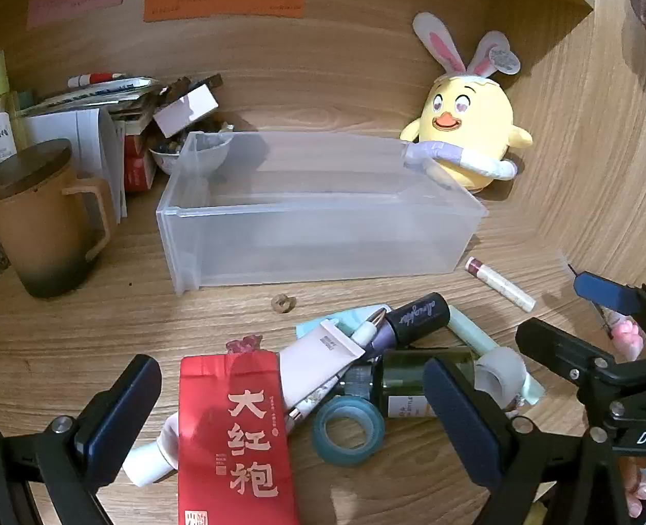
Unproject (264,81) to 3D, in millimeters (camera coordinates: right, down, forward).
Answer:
(-76, -251, 381)

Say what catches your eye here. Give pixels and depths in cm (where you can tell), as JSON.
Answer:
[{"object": "red tea packet", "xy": [241, 465], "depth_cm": 12.2}, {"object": "dark green bottle", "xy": [416, 383]}, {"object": "blue tape ring", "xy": [347, 429]}, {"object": "white tube", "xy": [318, 362], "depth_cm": 16.4}, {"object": "brown mug", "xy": [46, 224], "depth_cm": 16.5}]

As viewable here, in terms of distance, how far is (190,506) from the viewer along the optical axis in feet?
0.328

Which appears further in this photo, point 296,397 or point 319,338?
point 319,338

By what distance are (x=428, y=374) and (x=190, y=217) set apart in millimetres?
163

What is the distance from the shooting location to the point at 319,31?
1.159 feet

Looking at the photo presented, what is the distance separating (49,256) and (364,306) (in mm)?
259

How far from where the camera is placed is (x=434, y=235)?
252 millimetres

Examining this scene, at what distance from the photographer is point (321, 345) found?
17.1cm

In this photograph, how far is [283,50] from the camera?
359 mm

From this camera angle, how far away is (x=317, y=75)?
39.8 centimetres

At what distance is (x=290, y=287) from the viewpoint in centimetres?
25.4

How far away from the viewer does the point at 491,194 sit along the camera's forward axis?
466mm

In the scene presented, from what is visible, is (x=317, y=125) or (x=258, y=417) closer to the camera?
(x=258, y=417)

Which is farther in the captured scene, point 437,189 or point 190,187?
point 437,189

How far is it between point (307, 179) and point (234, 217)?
0.183 m

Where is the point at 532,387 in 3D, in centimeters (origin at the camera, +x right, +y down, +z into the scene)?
(15.3, 8.8, 17.8)

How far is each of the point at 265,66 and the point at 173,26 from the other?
14.1 cm
